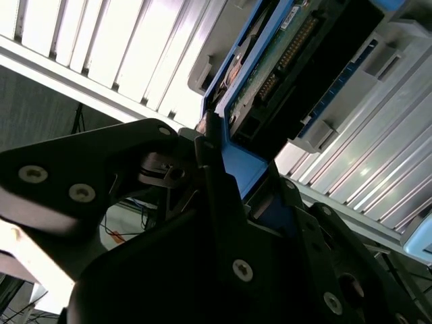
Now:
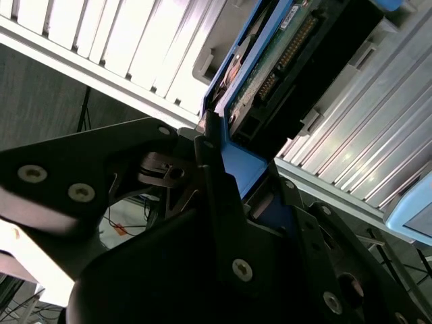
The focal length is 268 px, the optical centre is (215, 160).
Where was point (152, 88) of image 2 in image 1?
[143, 99]
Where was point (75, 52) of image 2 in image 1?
[54, 59]
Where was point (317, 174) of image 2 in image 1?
[328, 193]
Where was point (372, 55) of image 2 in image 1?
[396, 63]
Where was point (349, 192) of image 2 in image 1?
[362, 212]
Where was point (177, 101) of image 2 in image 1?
[172, 114]
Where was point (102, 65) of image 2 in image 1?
[85, 75]
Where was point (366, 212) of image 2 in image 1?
[381, 234]
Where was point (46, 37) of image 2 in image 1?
[19, 42]
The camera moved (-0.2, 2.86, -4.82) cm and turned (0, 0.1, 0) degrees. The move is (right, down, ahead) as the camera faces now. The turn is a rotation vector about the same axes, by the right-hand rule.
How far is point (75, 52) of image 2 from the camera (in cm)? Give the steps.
Same point in image 1: (54, 59)
Lens distortion: small
Corrected for the turn = (54, 59) rotated by (0, -0.1, 0) degrees = (53, 59)
Shift in x = 53 - 75 = -22 px
Pixels from centre = 53 - 215 = -162 px
Depth = (focal length · move right - pixels from centre · move ahead) / shift = (268 · (-0.2) - (-162) · (-4.82)) / (-22) = (-53.6 - 780.84) / (-22) = -834.44 / (-22) = 37.9 cm
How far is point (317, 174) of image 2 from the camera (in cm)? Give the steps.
Same point in image 1: (328, 193)
Lens distortion: small
Corrected for the turn = (328, 193) rotated by (0, -0.1, 0) degrees = (327, 193)
Shift in y = 193 - 174 = 19 px
Pixels from centre = 193 - 160 = 33 px
Depth = (focal length · move down - pixels from centre · move ahead) / shift = (268 · 2.86 - 33 · (-4.82)) / 19 = (766.48 - (-159.06)) / 19 = 925.54 / 19 = 48.7 cm
